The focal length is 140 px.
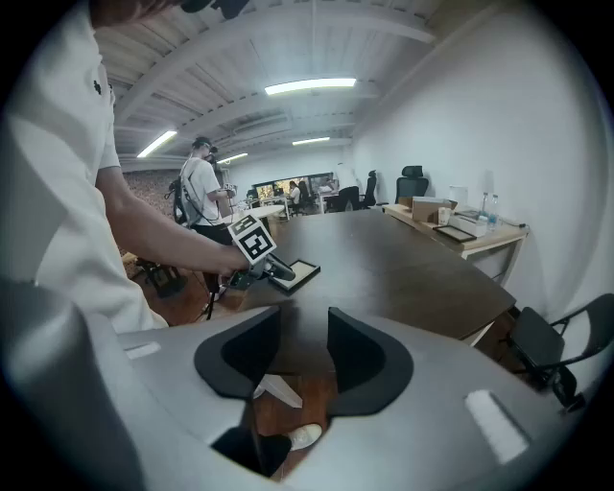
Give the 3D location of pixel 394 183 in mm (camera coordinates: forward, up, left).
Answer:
(2196, 1032, -1504)

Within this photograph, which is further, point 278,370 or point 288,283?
point 288,283

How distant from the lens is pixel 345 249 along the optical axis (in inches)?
22.33

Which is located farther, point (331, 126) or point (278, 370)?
point (331, 126)

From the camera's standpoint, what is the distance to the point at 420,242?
520 mm

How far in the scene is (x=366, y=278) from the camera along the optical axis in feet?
1.267

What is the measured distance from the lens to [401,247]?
1.673 ft

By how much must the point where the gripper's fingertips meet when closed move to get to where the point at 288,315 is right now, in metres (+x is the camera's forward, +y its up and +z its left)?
(0.193, -0.106, 0.036)

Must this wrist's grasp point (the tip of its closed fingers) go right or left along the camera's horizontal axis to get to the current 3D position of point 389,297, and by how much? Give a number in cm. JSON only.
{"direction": "right", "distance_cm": 19.6}

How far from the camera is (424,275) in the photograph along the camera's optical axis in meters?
0.339

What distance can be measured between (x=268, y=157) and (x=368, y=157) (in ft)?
10.396

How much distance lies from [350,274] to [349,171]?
2423mm

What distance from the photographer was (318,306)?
1.033 ft

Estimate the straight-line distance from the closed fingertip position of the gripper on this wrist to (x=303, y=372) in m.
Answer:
0.167

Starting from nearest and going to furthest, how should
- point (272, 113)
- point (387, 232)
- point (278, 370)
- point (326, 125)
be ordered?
1. point (278, 370)
2. point (387, 232)
3. point (272, 113)
4. point (326, 125)

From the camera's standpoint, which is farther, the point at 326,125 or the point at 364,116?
the point at 326,125

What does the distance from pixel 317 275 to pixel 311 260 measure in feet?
0.319

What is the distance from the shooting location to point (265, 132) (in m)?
2.798

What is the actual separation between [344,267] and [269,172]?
491.9cm

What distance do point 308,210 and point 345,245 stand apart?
155.61 inches

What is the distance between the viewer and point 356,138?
3309mm

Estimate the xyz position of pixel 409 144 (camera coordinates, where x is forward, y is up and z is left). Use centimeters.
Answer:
(155.3, 138.4, -141.5)

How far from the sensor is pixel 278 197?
3.759 meters

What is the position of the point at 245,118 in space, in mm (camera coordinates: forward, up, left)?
(2381, 2657, 1336)

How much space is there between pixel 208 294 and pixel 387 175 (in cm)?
333.7

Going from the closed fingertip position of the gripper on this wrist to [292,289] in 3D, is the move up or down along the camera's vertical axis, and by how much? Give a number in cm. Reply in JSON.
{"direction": "down", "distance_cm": 7.2}

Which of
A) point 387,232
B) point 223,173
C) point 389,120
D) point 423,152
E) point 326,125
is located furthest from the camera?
point 223,173
